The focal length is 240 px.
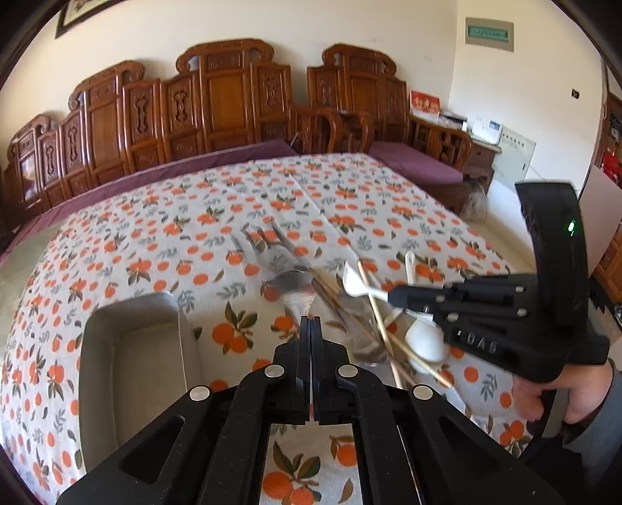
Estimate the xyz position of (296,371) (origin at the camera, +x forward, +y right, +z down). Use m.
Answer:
(0.080, -0.005, 0.039)

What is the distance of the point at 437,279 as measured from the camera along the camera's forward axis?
1.018ft

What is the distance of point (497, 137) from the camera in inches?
43.29

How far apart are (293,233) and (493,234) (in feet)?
5.520

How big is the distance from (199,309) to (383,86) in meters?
1.609

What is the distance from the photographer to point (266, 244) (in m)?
0.350

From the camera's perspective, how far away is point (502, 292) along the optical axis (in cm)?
13.9

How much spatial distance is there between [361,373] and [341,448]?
14.1 cm

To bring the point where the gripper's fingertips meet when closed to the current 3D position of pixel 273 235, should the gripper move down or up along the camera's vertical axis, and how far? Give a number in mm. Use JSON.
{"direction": "up", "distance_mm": 78}

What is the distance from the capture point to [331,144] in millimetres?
756

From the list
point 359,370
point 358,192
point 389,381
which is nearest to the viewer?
point 359,370

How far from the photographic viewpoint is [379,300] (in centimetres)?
27.9

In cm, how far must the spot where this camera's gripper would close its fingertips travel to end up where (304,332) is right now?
2.6

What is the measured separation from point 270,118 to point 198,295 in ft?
3.784

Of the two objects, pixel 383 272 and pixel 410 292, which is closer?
pixel 410 292

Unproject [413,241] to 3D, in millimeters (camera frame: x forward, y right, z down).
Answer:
(375, 172, -39)

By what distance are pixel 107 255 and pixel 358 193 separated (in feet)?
1.701

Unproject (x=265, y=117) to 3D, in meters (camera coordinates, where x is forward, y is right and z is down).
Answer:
(1.076, -0.239, -0.773)

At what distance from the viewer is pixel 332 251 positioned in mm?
343

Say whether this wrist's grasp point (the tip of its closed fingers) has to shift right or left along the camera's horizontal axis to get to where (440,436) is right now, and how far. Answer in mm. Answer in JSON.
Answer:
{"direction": "right", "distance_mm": 35}

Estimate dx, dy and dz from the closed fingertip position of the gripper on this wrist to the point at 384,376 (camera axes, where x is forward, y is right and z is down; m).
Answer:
(0.077, 0.072, 0.075)

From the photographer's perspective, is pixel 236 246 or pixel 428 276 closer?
pixel 428 276

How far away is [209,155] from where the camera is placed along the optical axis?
1.003 metres

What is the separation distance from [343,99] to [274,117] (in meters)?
0.430

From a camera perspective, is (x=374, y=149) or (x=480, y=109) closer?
(x=374, y=149)

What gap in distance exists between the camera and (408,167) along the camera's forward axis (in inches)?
35.95

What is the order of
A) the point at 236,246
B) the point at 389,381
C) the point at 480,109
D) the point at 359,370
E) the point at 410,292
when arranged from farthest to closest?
1. the point at 480,109
2. the point at 236,246
3. the point at 389,381
4. the point at 410,292
5. the point at 359,370
